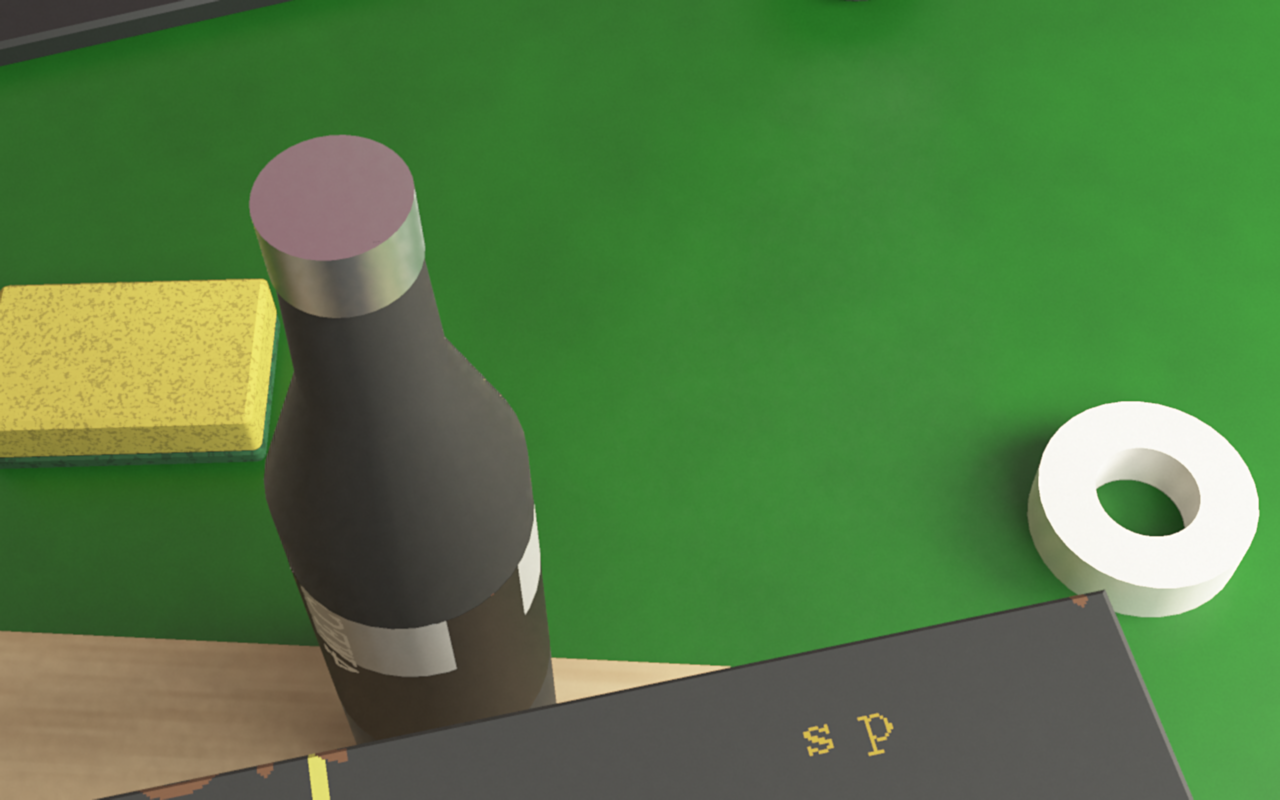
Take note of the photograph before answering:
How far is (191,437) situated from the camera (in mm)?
537

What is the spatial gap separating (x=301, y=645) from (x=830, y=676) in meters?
0.342

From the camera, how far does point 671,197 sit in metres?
0.613

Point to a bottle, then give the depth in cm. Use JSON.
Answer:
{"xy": [394, 459], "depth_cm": 35.1}

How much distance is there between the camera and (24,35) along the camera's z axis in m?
0.644

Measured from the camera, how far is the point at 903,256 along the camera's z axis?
0.597 m

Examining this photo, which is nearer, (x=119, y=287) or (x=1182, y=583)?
(x=1182, y=583)

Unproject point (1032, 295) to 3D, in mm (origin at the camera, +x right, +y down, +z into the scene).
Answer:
(136, -36, 587)

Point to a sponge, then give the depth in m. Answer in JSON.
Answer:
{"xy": [136, 373], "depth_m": 0.540}

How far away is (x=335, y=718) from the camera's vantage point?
1.641ft

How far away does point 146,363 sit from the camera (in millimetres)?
542

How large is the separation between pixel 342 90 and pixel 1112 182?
288 mm

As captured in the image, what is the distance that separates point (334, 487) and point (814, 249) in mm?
282

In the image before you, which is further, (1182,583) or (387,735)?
(1182,583)

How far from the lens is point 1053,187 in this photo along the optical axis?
0.614 m

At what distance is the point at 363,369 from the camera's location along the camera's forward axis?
1.081 ft

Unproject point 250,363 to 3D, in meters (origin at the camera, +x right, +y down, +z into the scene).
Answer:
(-0.124, -0.012, 0.542)

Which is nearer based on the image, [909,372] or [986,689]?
[986,689]

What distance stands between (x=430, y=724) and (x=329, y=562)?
3.20 inches
